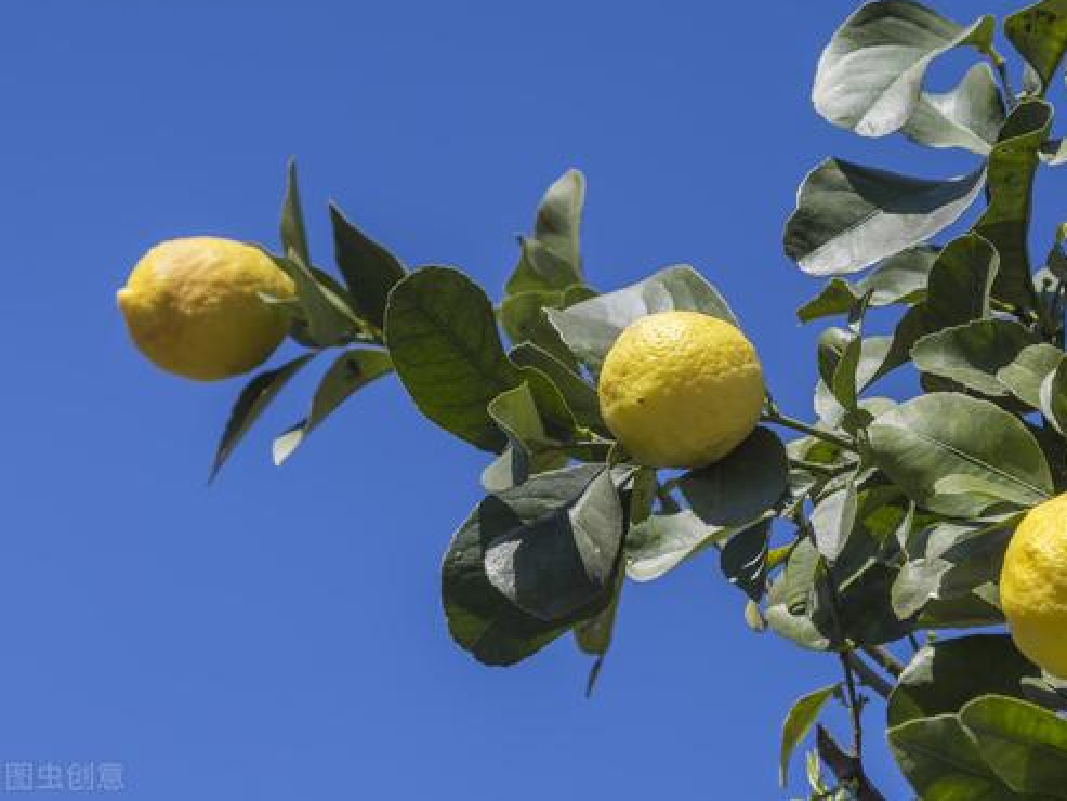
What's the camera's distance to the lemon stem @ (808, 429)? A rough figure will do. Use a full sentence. Seen from the camera, the lemon stem @ (808, 429) lies at a depth of 1195 mm.
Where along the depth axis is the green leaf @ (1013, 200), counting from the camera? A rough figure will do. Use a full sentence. The distance between the lens and the green leaf @ (1013, 200) is 1260 mm.
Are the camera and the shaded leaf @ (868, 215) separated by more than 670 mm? yes
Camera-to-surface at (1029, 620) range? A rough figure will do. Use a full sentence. The picture puts the surface at (1029, 620) at a depth of 1096 mm.
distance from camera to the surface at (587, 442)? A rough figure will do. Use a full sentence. Looking through the camera, the surface at (587, 442) is about 1193 mm away.
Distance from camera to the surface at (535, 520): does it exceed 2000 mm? no
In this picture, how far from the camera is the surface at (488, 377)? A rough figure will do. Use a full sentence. The surface at (488, 377) lies at roughly 1187 mm from the camera.
